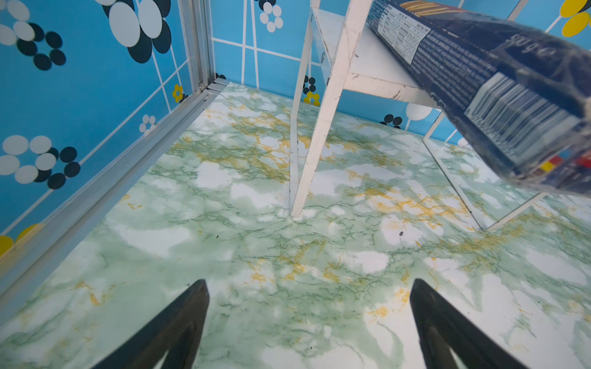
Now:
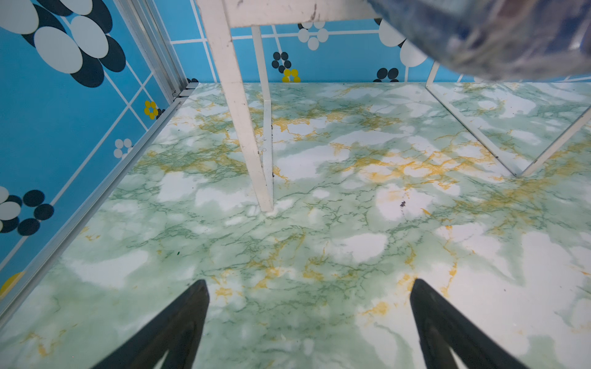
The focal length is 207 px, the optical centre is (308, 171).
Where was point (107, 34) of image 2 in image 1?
[163, 18]
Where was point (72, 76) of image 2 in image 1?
[128, 49]
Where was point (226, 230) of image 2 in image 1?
[259, 225]
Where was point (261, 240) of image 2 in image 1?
[289, 240]
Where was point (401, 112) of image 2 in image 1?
[402, 156]
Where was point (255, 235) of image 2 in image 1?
[284, 234]
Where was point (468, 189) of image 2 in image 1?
[448, 232]
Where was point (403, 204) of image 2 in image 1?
[401, 233]
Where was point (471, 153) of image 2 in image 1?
[452, 204]
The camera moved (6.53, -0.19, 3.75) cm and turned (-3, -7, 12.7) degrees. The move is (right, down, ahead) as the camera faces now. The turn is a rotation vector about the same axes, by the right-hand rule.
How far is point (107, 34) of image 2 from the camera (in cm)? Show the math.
Same point in image 1: (163, 18)
Lens distortion: small, but non-square pixels can throw off triangulation
Estimated depth ≈ 30.7 cm
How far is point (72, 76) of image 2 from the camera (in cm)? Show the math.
Same point in image 1: (128, 49)
Lens distortion: small, but non-square pixels can throw off triangulation
Estimated depth ≈ 26.5 cm
